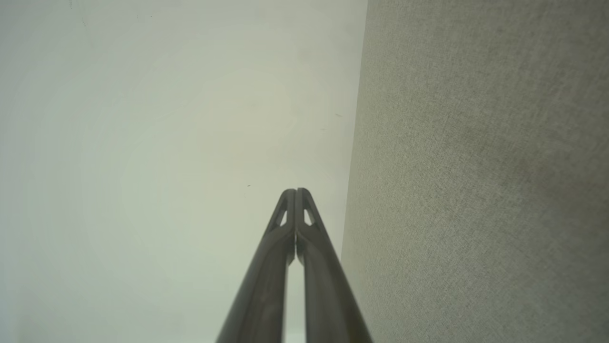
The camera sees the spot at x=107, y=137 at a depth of 384 mm.
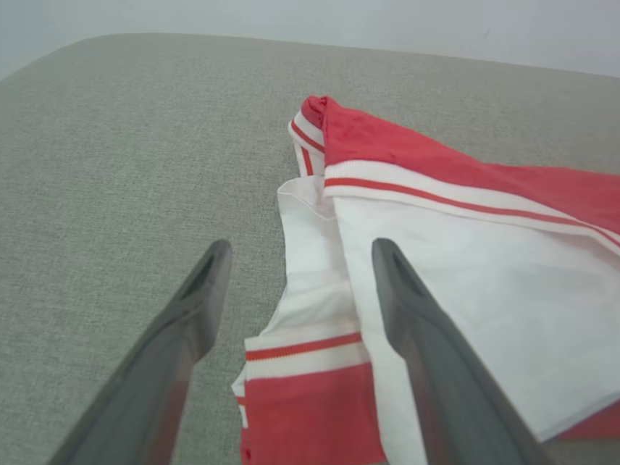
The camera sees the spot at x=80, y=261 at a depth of 174 mm.
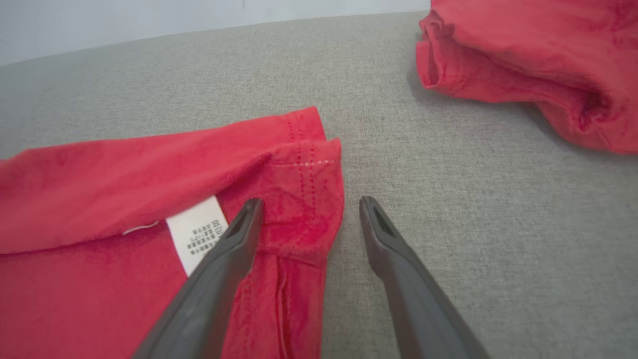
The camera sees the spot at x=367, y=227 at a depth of 95 mm.
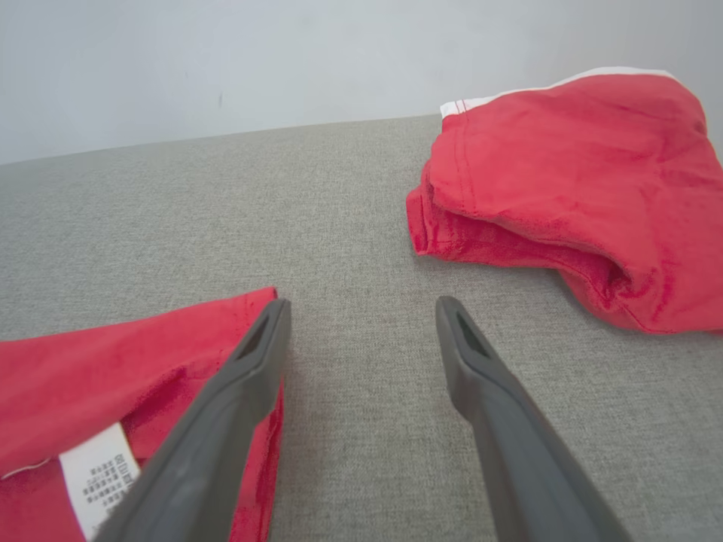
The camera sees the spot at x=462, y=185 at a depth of 166 mm.
